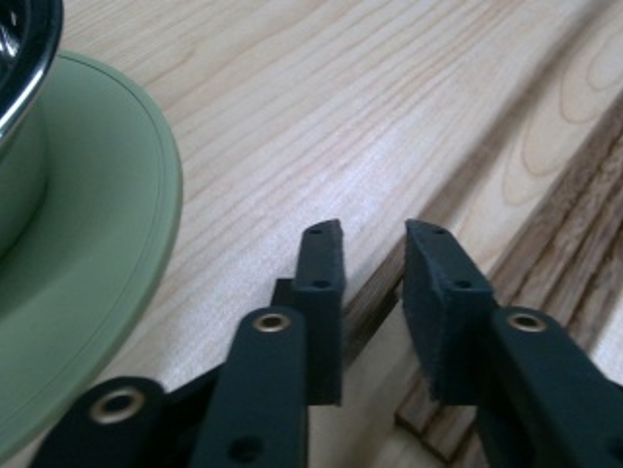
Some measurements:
> I want to know how far the surface at (557, 312) is from the surface at (390, 348). [centimetres] Leave out the unit.
4.4
> How far off is the thin chopstick at (382, 281) from whoever took this picture? [centimetres] Leave out the unit.
11.4
> Let me know the depth of the surface at (549, 215). [centimetres] Leave out the unit.
11.9
